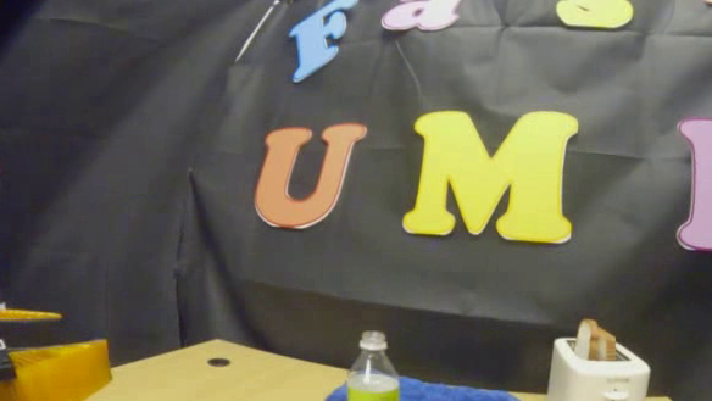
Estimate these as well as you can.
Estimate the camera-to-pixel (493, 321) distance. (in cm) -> 69.9
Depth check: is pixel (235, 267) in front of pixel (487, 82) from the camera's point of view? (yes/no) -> no
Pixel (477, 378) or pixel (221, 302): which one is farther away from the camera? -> pixel (221, 302)
